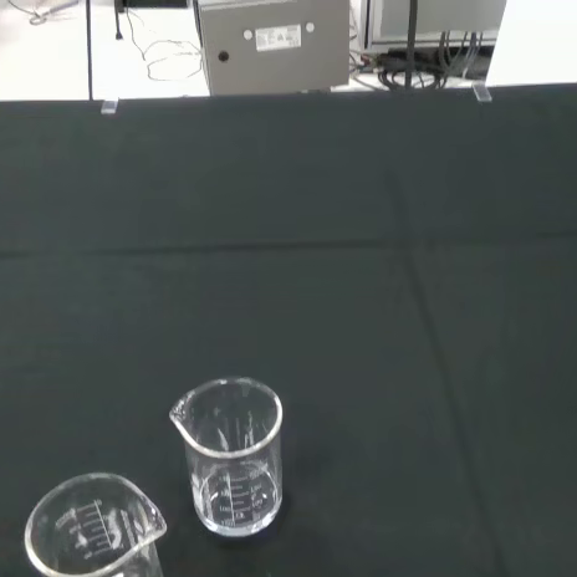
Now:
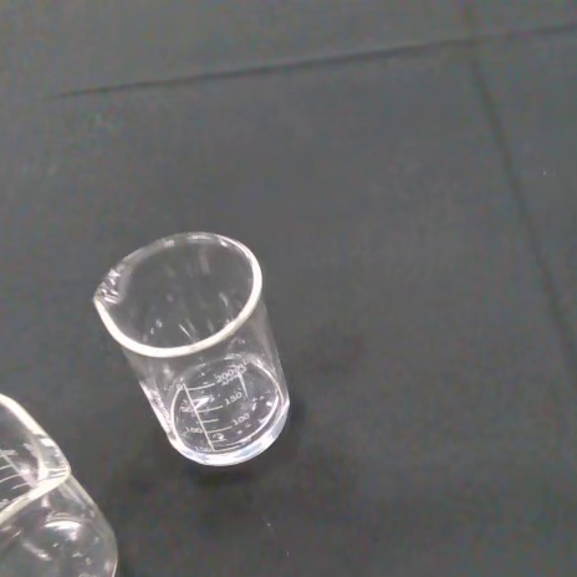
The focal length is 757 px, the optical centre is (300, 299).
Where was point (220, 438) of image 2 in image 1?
[241, 516]
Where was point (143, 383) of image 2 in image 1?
[194, 474]
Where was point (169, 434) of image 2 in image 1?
[203, 511]
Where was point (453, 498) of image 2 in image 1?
[391, 560]
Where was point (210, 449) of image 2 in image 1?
[231, 523]
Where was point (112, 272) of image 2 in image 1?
[183, 399]
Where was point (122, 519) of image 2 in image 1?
[167, 570]
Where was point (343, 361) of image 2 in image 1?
[318, 466]
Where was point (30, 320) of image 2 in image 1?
[88, 426]
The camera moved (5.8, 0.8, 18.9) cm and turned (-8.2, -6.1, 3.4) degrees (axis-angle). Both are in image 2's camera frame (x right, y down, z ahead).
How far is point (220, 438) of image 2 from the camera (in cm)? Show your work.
Match in image 1: (241, 516)
Lens distortion: small
Without the rotation = (241, 516) rotated by (8.2, 6.1, -3.4) degrees = (332, 403)
Shift in x = 332 - 220 = 112 px
Pixels from centre = 332 - 300 = 32 px
Depth = (focal length * move right - pixels from centre * move ahead) / shift = (757 * 5.8 - 32 * 18.9) / 112 = (4390.6 - 604.8) / 112 = 3785.8 / 112 = 33.8 cm
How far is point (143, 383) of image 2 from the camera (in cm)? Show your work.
Match in image 1: (194, 474)
Lens distortion: small
Without the rotation = (194, 474) rotated by (8.2, 6.1, -3.4) degrees = (284, 365)
Shift in x = 284 - 143 = 141 px
Pixels from centre = 284 - 300 = -16 px
Depth = (focal length * move right - pixels from centre * move ahead) / shift = (757 * 5.8 - (-16) * 18.9) / 141 = (4390.6 - (-302.4)) / 141 = 4693 / 141 = 33.3 cm
